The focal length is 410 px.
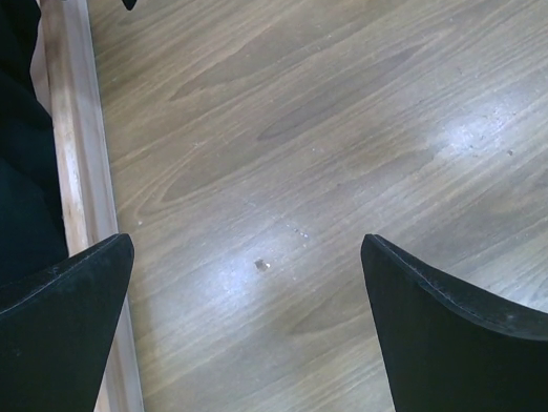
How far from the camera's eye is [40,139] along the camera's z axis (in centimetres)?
31.1

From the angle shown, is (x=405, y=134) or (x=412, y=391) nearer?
(x=412, y=391)

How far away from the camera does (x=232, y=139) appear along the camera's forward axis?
0.346m

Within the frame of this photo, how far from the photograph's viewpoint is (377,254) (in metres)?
0.136

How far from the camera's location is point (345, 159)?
334 millimetres

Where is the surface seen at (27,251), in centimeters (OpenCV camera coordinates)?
(-16.7, 3.1, 27.3)

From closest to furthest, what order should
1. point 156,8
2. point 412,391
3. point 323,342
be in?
point 412,391
point 323,342
point 156,8

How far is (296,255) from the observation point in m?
0.327

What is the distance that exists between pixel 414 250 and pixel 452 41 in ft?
0.578

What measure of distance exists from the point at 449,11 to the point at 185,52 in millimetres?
230

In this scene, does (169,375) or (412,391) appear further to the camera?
(169,375)

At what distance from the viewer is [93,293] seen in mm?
117

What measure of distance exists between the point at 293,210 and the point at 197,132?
4.19 inches

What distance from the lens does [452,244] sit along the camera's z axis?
0.315m

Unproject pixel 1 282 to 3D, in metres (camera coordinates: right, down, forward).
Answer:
(-0.172, 0.048, 0.254)

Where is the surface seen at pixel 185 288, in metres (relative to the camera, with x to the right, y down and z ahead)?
(-0.072, 0.066, 0.333)

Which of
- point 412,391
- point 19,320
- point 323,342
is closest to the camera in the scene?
point 19,320

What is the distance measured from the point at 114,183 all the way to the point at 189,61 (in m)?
0.126

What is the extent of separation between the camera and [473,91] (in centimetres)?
33.0

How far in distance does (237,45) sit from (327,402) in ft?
0.983

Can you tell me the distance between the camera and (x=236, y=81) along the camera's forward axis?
35.3 cm

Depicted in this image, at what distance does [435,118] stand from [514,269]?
129 millimetres

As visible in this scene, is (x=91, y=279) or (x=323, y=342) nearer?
(x=91, y=279)
